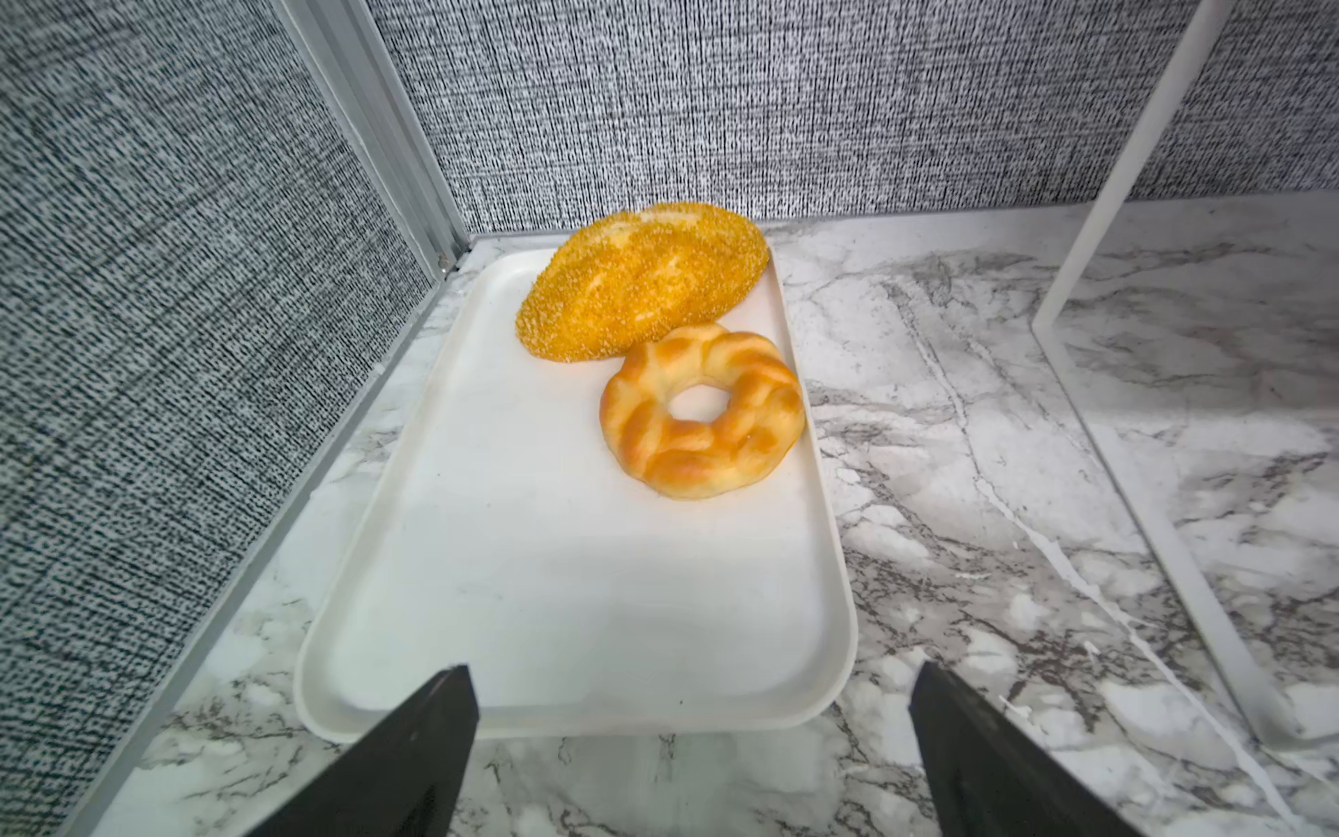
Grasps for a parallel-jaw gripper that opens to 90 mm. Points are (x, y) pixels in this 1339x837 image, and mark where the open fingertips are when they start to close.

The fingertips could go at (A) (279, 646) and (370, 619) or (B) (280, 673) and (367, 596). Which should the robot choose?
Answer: A

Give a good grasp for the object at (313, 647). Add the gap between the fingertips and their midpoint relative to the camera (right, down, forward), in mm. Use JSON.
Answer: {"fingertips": [[285, 628], [379, 605]], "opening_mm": 39, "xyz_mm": [-149, 75, 196]}

